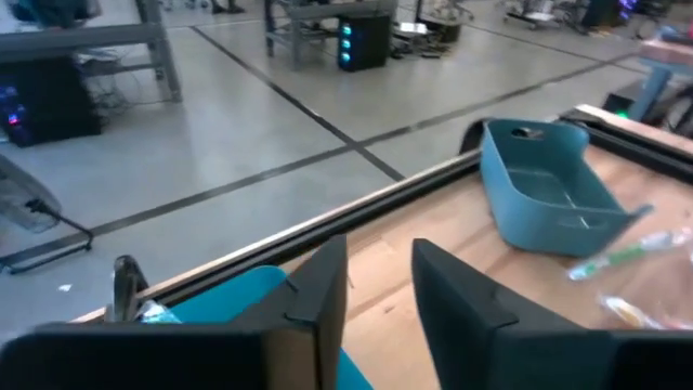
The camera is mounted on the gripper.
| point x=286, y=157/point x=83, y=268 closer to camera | point x=83, y=268 |
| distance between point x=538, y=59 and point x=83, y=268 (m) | 4.9 |
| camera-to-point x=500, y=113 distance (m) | 2.9 |
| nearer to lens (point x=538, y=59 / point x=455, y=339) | point x=455, y=339 |
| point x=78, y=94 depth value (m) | 2.2 |
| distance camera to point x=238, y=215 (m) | 1.8 |
